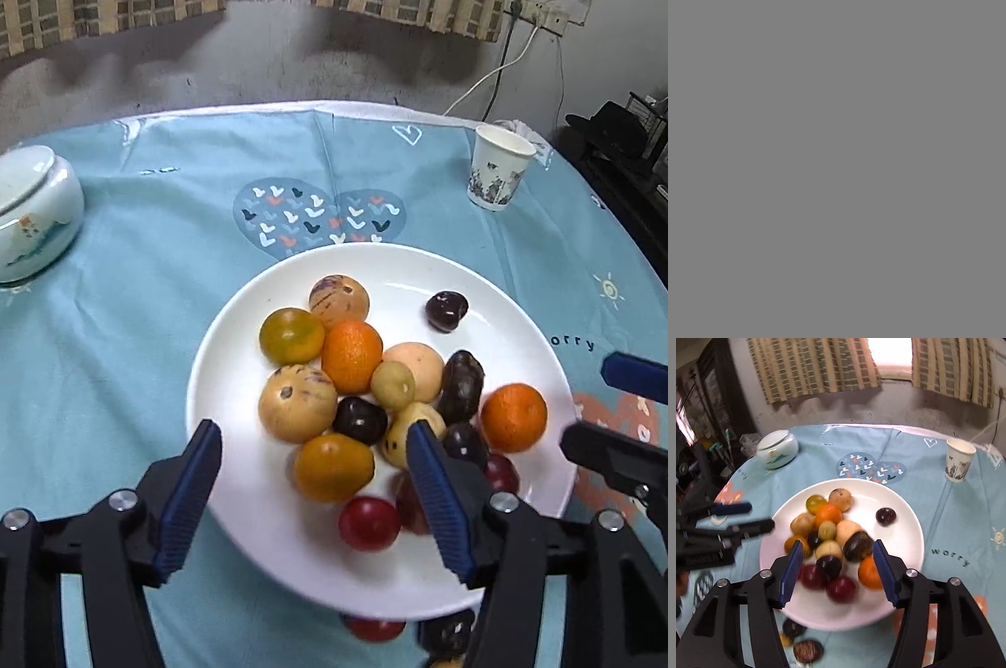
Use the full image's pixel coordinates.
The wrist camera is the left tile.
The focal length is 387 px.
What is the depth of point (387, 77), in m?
0.862
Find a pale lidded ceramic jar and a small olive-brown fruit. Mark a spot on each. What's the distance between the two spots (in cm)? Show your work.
Pale lidded ceramic jar: pixel (20, 213), depth ≈ 23.7 cm
Small olive-brown fruit: pixel (393, 381), depth ≈ 20.5 cm
Gap in the image plane ≈ 30.5 cm
Depth gap = 23.7 − 20.5 = 3.2 cm
Straight-line distance = √(gap in the image plane² + depth gap²) = √(30.5² + 3.2²) = 30.7 cm
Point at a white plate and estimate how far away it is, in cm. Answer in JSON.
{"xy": [501, 316], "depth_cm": 27.4}
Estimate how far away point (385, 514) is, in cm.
17.9
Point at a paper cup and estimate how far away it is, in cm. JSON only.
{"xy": [498, 176], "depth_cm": 35.6}
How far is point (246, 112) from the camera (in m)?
0.454
